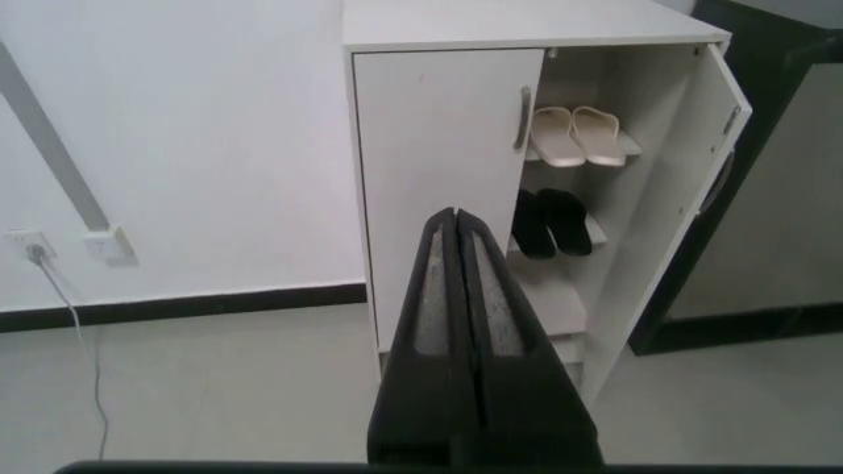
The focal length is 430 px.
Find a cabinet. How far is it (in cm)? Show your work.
Pixel: (436, 145)
Opposite edges: (358, 200), (701, 200)
Apparent size = 701 - 358 = 343 px
True size: about 53.9 cm
Depth = focal length * true size / apparent size = 430 * 53.9 / 343 = 67.6 cm
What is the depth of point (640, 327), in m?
1.095
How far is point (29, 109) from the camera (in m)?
0.801
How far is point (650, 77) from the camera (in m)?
0.757
